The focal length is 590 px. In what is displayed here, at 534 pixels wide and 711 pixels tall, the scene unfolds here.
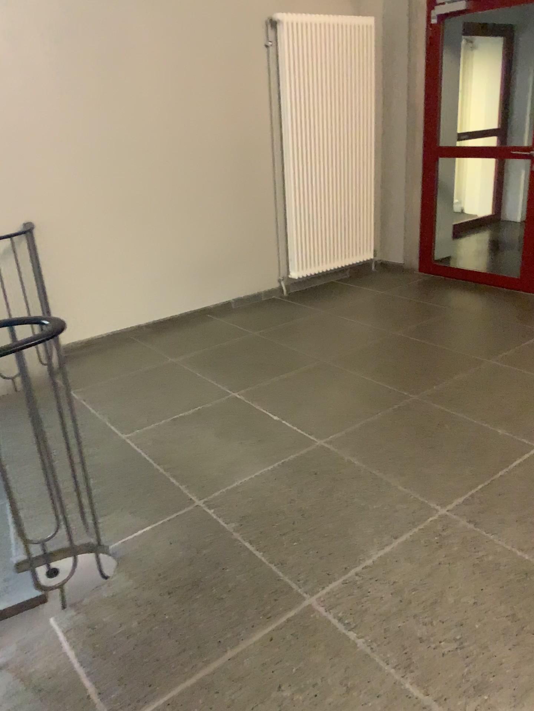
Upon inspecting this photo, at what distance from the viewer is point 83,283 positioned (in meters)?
4.07

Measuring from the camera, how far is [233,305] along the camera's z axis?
4.85 meters

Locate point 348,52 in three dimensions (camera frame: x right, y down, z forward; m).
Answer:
(0.66, -2.37, 4.74)

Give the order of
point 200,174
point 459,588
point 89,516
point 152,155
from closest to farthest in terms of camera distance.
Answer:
point 459,588 < point 89,516 < point 152,155 < point 200,174

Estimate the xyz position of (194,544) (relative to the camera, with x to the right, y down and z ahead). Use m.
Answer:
(-0.26, 0.72, 2.17)

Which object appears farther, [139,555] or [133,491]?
[133,491]

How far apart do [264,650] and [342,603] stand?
292mm

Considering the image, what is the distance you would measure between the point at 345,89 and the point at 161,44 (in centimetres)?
161

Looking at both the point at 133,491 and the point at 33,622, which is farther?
the point at 133,491

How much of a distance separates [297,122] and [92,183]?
175 centimetres

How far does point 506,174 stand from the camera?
471cm

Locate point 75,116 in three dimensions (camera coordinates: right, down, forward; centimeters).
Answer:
(-121, -147, 375)

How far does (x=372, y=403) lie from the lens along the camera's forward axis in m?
3.12

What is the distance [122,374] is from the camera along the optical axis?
3.68m

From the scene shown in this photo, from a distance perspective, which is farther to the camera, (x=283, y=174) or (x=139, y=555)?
(x=283, y=174)

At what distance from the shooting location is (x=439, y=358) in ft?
11.8

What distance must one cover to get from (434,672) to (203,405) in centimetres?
188

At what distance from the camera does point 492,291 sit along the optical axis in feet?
15.7

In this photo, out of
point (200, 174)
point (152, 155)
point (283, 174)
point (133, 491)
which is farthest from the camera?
point (283, 174)

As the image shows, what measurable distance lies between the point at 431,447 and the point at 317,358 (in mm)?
1196

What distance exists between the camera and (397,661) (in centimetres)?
166

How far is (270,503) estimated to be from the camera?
2379 mm

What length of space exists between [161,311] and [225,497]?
236cm
